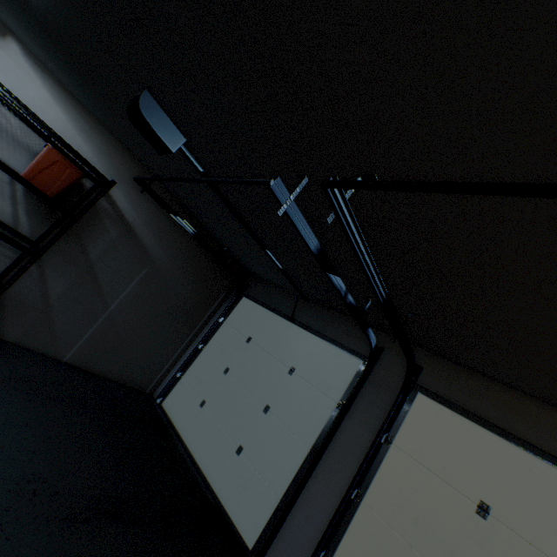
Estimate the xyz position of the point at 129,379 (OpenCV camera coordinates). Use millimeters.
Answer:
(-2186, 1485, 4078)

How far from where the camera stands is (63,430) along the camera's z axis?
2.40 m

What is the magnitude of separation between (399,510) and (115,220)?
4.09 metres

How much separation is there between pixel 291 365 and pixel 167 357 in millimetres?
2144

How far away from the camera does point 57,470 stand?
6.58 feet

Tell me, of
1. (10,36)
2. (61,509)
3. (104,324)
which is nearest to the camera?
(61,509)

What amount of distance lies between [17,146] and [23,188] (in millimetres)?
391

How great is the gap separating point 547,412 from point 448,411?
2.16 ft

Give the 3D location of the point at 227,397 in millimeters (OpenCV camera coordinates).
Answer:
(-662, 1545, 3623)

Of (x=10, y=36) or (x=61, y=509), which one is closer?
(x=61, y=509)

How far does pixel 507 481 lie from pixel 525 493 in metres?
0.10

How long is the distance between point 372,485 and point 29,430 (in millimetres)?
2799

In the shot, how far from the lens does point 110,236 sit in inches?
135

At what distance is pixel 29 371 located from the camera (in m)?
2.82

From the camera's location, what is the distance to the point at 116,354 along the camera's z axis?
3.86m

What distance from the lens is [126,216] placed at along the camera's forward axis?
3498 millimetres

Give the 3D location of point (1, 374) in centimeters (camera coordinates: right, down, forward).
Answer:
(-250, 87, 251)

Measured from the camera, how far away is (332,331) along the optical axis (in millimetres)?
3439

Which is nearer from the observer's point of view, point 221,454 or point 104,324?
point 221,454

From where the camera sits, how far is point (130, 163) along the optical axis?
337cm

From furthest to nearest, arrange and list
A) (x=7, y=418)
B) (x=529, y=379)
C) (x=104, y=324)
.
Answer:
(x=104, y=324)
(x=7, y=418)
(x=529, y=379)

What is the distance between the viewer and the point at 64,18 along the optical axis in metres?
1.82

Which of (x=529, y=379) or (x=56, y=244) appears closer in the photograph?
(x=529, y=379)
